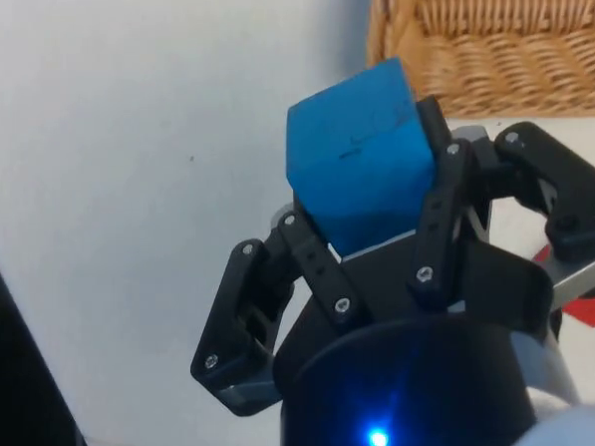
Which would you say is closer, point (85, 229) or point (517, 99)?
point (517, 99)

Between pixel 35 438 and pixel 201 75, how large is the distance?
44.8cm

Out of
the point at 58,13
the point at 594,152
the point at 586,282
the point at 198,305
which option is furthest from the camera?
the point at 198,305

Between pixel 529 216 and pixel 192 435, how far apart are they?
1.305ft

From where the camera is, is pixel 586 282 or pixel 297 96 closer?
pixel 586 282

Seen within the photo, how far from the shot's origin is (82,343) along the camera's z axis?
1.818 ft

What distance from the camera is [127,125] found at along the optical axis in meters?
0.43

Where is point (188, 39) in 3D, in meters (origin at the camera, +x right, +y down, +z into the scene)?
(-0.069, -0.117, 0.394)

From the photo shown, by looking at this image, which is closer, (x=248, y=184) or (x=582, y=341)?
(x=248, y=184)

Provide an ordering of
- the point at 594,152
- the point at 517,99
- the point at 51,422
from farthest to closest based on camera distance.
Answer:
the point at 51,422, the point at 594,152, the point at 517,99

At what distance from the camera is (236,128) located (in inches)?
16.80

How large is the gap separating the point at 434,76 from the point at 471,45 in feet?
0.11

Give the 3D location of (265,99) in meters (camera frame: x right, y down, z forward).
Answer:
(-0.022, -0.084, 0.414)

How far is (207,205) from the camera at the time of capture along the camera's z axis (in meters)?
0.46

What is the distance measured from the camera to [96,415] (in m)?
0.61

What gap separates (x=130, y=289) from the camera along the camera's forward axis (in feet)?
1.69

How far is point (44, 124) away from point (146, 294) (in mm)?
164

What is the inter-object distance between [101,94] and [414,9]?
0.21m

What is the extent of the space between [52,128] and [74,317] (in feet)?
0.60

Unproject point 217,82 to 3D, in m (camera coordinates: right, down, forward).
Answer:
(-0.053, -0.094, 0.409)

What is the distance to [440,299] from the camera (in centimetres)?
13.3

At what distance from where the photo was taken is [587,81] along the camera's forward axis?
34.4cm

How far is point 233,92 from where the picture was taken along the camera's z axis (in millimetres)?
412
